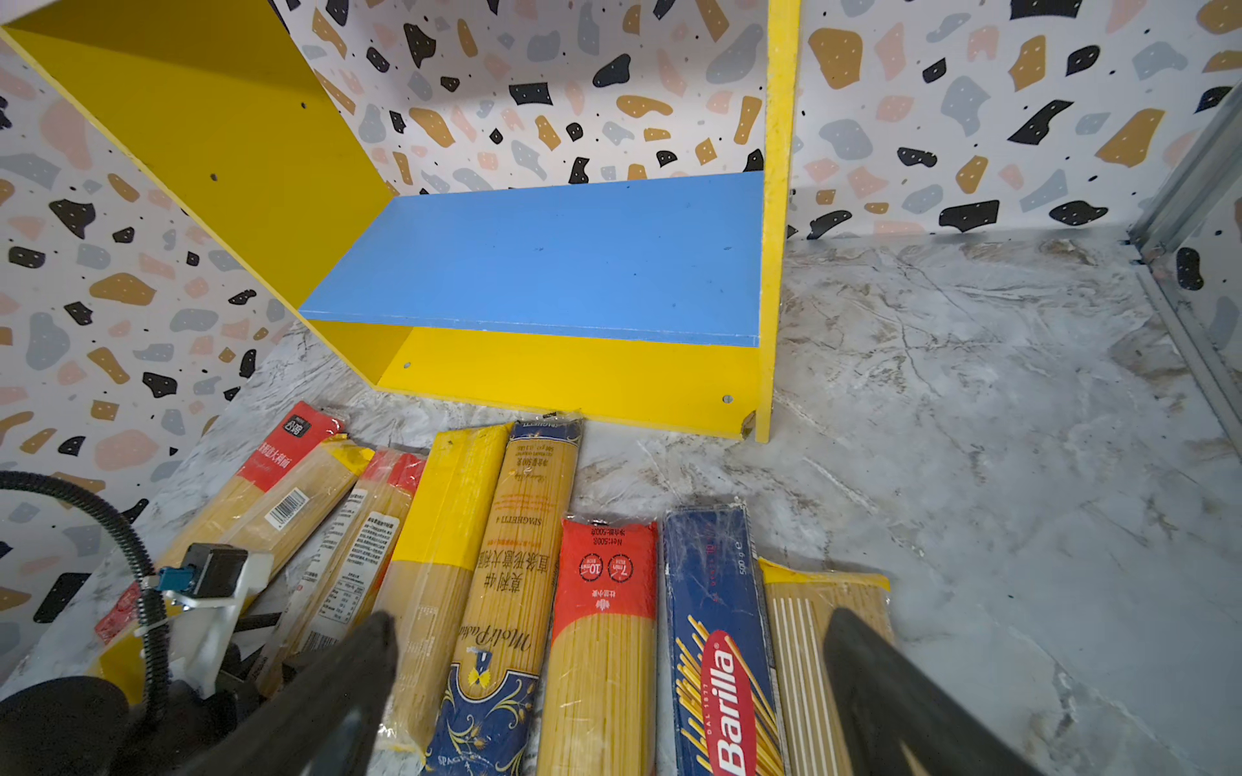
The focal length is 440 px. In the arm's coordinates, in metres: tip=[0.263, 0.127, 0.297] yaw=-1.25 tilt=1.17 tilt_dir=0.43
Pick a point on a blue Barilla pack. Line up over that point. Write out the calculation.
Blue Barilla pack: pixel (726, 718)
Spot straight below the gripper: (703, 720)
Gap right in the image: about 0.015 m
Gap up in the image: about 0.000 m
Image right, in the arm's axes = (cos(yaw), sin(yaw)) = (cos(-1.25), sin(-1.25)) = (0.315, -0.949)
Image up, in the arm's axes = (-sin(yaw), cos(yaw)) = (0.949, 0.315)
Move = gap right * image right + gap up * image up = 0.015 * (0.315, -0.949) + 0.000 * (0.949, 0.315) = (0.005, -0.014) m
New position = tip + move = (0.263, 0.127) + (0.005, -0.014) = (0.268, 0.113) m
Length of the move = sqrt(0.005^2 + (-0.014)^2) = 0.015 m
Lined up before moving (within 0.02 m)? 0.015 < 0.02, so yes
